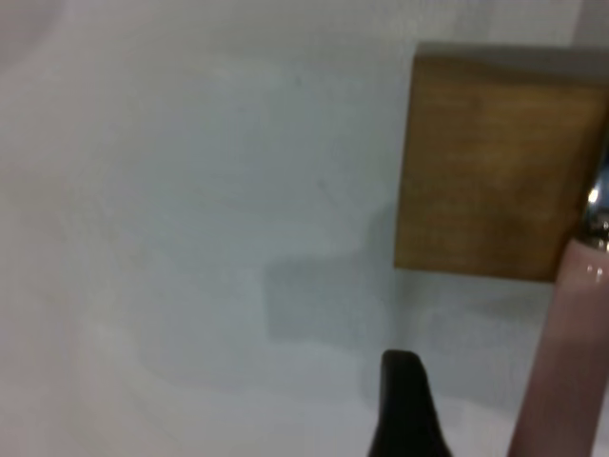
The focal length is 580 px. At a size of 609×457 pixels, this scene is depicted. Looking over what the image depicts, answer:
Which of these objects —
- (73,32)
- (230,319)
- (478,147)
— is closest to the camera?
(478,147)

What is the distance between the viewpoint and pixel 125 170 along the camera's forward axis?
5.58 inches

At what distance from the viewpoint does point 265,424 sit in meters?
0.165

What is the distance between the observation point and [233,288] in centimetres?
14.9

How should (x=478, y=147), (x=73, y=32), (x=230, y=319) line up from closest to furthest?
(x=478, y=147) → (x=73, y=32) → (x=230, y=319)

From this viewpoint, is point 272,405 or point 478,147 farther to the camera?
point 272,405

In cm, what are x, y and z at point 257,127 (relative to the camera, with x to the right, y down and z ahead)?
(-1.0, -2.4, 13.1)

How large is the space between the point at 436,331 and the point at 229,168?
64 mm

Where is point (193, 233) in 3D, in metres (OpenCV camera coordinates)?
(-0.026, 0.000, 0.145)

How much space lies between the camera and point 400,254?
0.123 metres

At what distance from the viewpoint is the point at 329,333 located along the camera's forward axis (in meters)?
0.149

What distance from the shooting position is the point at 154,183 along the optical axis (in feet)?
0.465

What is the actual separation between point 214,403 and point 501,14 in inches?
4.82

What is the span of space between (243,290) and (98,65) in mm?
64

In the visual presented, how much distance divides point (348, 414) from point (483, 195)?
0.249 feet

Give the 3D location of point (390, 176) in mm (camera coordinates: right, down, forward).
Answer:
(21, -13, 131)

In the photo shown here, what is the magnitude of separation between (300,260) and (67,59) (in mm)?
71

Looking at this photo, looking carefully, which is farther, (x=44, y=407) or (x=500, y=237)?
(x=44, y=407)

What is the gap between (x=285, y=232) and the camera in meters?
0.140

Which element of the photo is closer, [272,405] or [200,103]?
[200,103]

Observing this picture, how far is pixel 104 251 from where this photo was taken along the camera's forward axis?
5.98 inches

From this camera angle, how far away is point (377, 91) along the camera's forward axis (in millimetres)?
124
